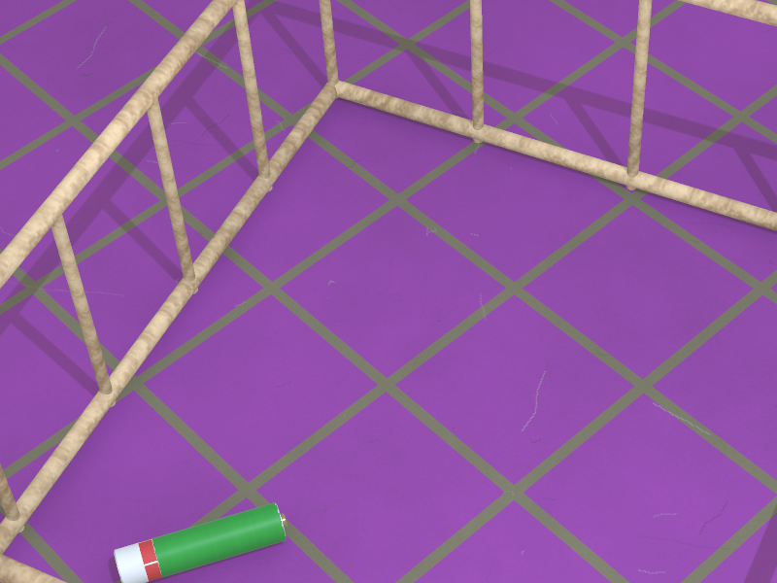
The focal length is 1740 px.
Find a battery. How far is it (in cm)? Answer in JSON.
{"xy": [201, 544], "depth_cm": 45.0}
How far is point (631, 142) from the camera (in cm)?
52.2
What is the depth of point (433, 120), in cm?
55.5
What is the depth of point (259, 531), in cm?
45.3
